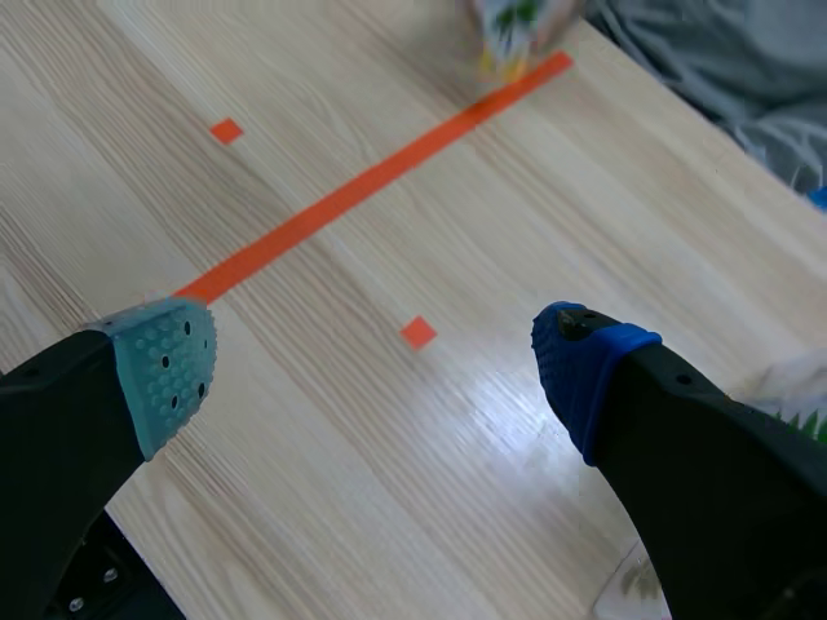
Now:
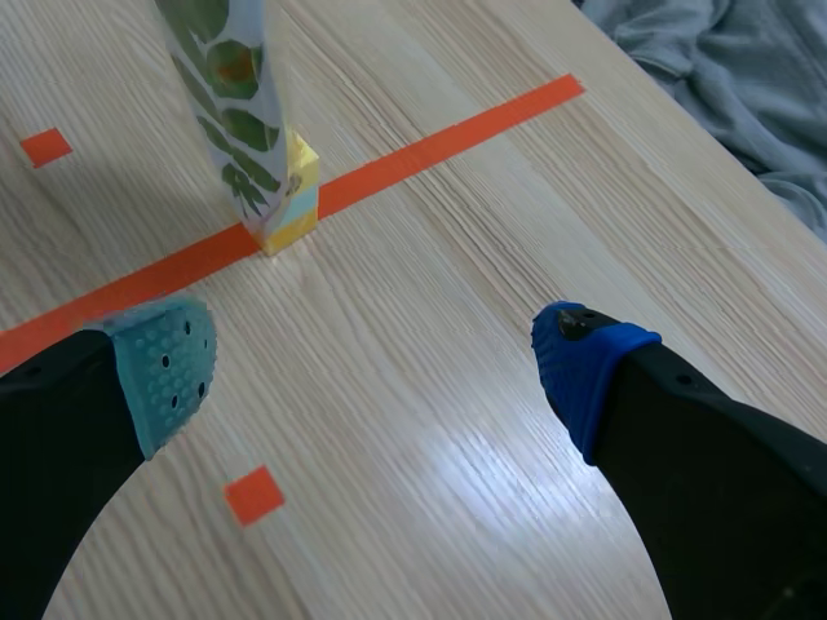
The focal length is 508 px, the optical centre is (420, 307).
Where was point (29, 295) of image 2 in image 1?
[248, 226]
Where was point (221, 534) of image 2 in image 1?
[404, 354]
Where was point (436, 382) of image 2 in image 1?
[510, 261]
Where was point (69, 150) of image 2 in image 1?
[242, 133]
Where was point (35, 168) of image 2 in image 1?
[224, 145]
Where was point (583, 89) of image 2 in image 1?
[572, 62]
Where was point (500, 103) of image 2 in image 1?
[516, 78]
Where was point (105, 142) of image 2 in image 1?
[263, 124]
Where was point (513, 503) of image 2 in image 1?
hidden
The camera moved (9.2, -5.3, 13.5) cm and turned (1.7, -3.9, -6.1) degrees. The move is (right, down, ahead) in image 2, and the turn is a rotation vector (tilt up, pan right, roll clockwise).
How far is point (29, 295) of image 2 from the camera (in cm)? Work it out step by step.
Match in image 1: (248, 226)
Lens distortion: too large to triangulate
Estimated depth: about 23.4 cm
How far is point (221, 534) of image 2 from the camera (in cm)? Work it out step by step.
Match in image 1: (404, 354)
Lens distortion: small
Without the rotation = (404, 354) rotated by (-1.7, 3.9, 6.1) degrees = (433, 369)
Parallax in x = 433 - 221 = 212 px
Pixels from centre = 433 - 420 = 13 px
Depth = (focal length * move right - pixels from centre * move ahead) / parallax = (508 * 9.2 - 13 * 13.5) / 212 = (4673.6 - 175.5) / 212 = 4498.1 / 212 = 21.2 cm
